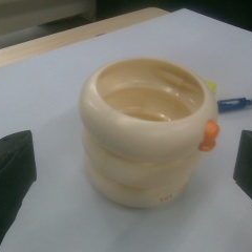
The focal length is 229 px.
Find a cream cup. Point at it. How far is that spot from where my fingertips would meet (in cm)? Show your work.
Where the fingertips would meet: at (131, 141), depth ≈ 11.4 cm
Cream cup: at (148, 130), depth ≈ 13.6 cm
Forward = object depth - fingertip depth = 13.6 - 11.4 = 2.2 cm
Right of the fingertips ≈ 1.2 cm
Down from the fingertips ≈ -0.5 cm
Total distance = √(forward² + right² + down²) = √(2.2² + 1.2² + (-0.5)²) = 2.6 cm
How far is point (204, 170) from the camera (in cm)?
23.4
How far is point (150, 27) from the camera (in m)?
0.48
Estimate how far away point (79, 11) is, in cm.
170.0
